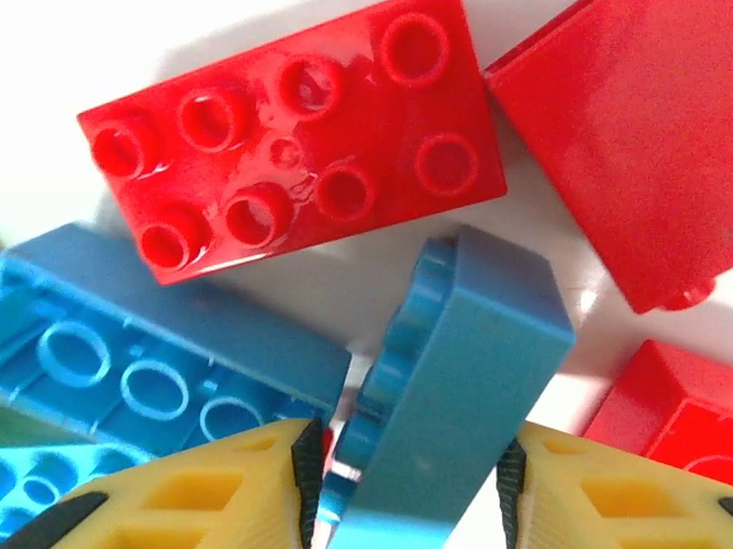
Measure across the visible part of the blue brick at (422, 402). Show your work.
Real size ≈ 2.6 cm
Opposite edges: (365, 377), (510, 442)
Size in pixels = √((510 - 365)² + (442 - 377)²) = 159 px
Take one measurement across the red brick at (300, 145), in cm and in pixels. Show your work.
Real size ≈ 3.1 cm
Opposite edges: (265, 45), (333, 240)
Size in pixels = √((333 - 265)² + (240 - 45)²) = 207 px
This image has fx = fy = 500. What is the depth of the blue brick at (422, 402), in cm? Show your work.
Depth = focal length · real size / size in pixels = 500 · 2.6 / 159 = 8.2 cm
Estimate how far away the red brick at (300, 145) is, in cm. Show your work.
Depth = focal length · real size / size in pixels = 500 · 3.1 / 207 = 7.5 cm
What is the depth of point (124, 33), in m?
0.091
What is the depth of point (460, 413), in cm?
7.9
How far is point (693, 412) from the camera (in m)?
0.083
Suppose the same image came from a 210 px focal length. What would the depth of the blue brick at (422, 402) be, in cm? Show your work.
Depth = focal length · real size / size in pixels = 210 · 2.6 / 159 = 3.4 cm
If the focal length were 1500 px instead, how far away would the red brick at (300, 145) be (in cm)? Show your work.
Depth = focal length · real size / size in pixels = 1500 · 3.1 / 207 = 22.5 cm
